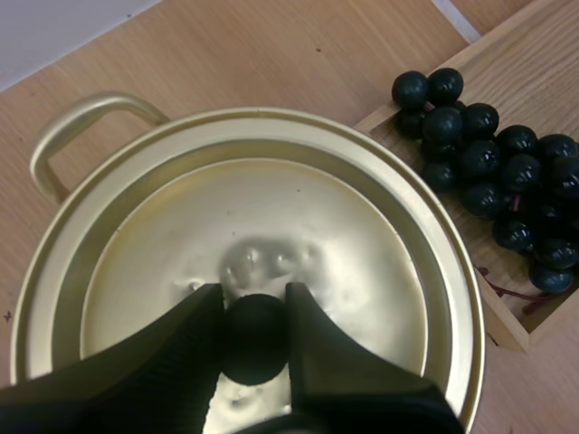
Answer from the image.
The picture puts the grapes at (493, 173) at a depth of 18 centimeters.
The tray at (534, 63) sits 24 centimeters from the camera.
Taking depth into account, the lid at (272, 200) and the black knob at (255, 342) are 6 centimeters apart.
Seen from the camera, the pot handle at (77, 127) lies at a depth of 12 centimeters.
